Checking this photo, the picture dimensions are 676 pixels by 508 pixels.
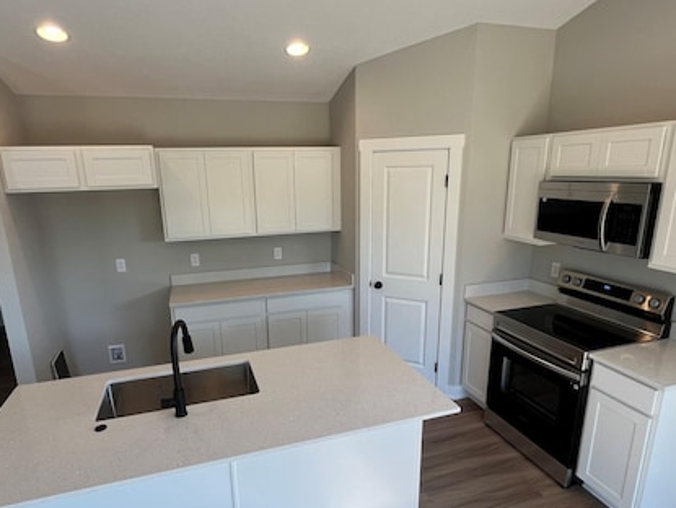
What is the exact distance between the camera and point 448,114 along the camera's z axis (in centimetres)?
321

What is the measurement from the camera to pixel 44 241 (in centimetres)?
353

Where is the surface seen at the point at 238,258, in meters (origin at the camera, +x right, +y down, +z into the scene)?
(-0.97, 0.05, 4.11)

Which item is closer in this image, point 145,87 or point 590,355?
point 590,355

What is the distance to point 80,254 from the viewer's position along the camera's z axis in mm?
3684

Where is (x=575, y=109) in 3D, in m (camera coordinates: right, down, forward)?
(1.65, -0.99, 3.17)

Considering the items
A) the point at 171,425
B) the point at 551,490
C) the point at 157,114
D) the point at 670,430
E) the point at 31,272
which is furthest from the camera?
the point at 157,114

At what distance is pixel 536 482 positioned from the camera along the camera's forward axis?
2.63 m

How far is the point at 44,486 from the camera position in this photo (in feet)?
4.63

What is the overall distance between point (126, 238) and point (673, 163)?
3.89 meters

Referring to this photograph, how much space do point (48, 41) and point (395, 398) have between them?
9.75 ft

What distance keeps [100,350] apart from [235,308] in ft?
4.76

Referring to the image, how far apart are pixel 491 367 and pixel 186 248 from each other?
9.13ft

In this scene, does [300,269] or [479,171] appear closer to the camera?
[479,171]

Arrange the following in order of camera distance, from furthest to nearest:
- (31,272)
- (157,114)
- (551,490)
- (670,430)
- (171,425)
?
(157,114) → (31,272) → (551,490) → (670,430) → (171,425)

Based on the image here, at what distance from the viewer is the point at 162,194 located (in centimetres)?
350

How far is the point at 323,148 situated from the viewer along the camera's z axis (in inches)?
151

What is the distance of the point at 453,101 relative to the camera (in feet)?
10.5

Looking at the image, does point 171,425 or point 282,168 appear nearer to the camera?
point 171,425

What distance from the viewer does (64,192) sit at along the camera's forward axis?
357 cm

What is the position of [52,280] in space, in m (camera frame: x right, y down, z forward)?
(-2.45, 0.24, 3.58)

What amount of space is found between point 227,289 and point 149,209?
992mm

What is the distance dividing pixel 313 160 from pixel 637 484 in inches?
123
